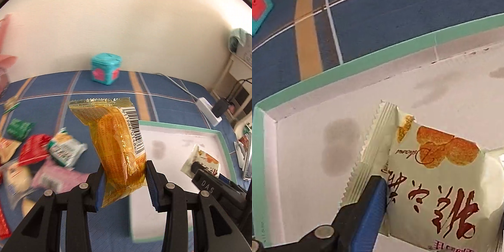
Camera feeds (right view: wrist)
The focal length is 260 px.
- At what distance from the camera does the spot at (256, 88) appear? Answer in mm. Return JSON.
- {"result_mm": 277}
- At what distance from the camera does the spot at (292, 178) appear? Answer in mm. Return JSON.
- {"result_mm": 210}
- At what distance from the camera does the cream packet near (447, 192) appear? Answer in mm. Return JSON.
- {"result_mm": 100}
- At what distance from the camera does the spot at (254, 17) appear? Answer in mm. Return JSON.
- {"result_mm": 331}
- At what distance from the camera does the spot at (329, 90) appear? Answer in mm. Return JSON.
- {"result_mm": 228}
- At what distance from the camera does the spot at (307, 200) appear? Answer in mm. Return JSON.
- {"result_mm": 197}
